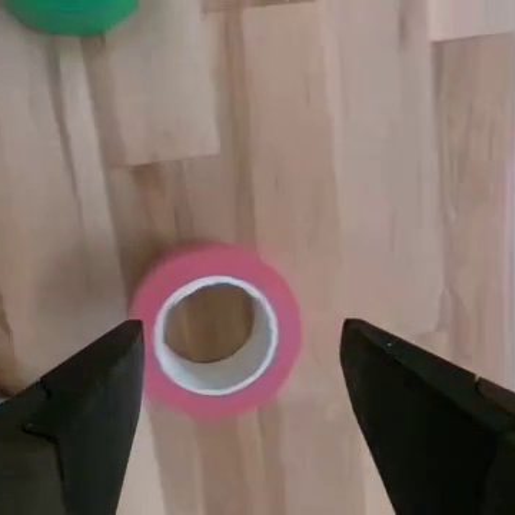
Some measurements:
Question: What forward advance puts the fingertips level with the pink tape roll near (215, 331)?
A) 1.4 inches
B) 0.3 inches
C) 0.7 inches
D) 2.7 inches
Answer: D

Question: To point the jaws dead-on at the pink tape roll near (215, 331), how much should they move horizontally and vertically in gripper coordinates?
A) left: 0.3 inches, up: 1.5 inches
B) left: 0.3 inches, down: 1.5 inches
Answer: B

